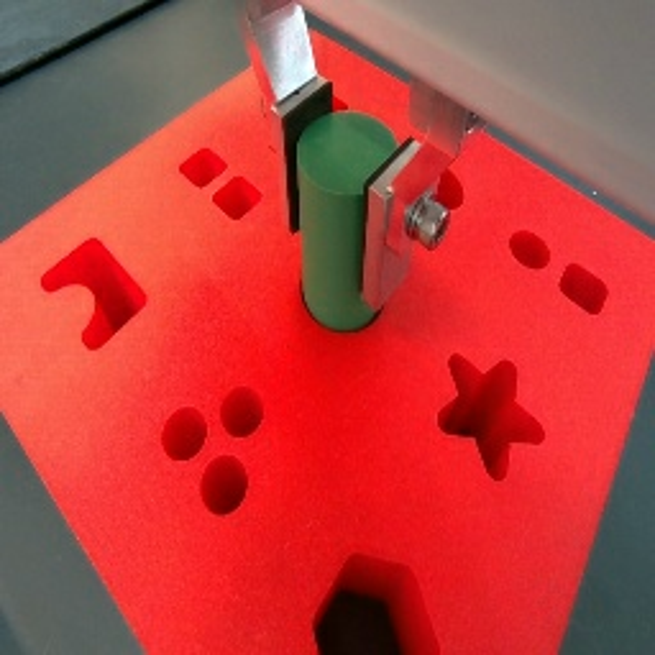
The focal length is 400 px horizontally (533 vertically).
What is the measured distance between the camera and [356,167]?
123 millimetres

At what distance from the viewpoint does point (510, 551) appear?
12.1cm

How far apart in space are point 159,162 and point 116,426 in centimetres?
10.5

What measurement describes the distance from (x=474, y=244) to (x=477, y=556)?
0.101 meters

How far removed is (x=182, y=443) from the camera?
14.3 centimetres

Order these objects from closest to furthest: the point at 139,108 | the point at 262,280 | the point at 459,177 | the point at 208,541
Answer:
the point at 208,541
the point at 262,280
the point at 459,177
the point at 139,108

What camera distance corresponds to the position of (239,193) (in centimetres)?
19.5

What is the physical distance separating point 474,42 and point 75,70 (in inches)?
12.97

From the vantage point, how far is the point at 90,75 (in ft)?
0.968

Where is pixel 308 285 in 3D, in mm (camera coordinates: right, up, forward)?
(-4, 12, 148)

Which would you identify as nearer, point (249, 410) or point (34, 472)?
point (249, 410)

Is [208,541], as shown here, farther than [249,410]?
No

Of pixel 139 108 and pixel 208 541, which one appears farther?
pixel 139 108

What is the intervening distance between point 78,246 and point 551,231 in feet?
0.692

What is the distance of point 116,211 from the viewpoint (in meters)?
0.178

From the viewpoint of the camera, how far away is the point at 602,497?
130 millimetres

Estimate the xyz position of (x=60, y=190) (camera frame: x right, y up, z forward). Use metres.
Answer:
(-0.160, 0.063, 0.244)

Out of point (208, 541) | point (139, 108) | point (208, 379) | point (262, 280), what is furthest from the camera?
point (139, 108)

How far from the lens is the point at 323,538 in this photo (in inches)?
4.76

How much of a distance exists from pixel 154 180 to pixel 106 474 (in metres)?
0.107

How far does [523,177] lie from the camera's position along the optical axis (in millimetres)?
200

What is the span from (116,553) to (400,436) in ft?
0.303

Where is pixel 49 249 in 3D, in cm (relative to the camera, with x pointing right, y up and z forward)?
(-11.4, 2.5, 16.7)
